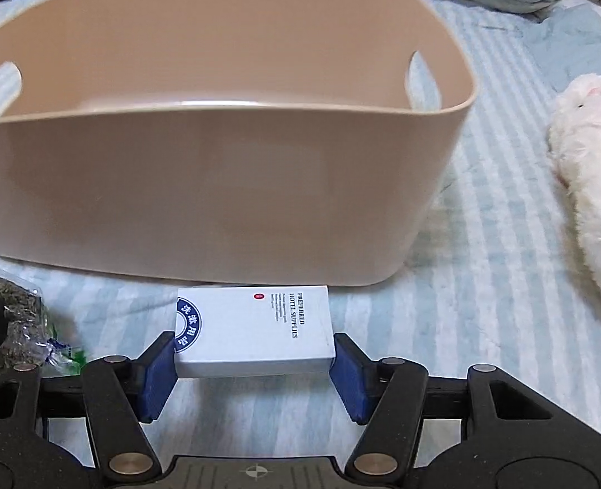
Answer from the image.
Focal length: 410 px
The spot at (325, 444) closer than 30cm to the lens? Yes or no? yes
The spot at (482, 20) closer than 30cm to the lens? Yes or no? no
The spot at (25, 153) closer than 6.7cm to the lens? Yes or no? no
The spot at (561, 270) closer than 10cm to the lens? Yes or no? no
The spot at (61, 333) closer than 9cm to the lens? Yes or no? no
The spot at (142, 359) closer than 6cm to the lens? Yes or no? no
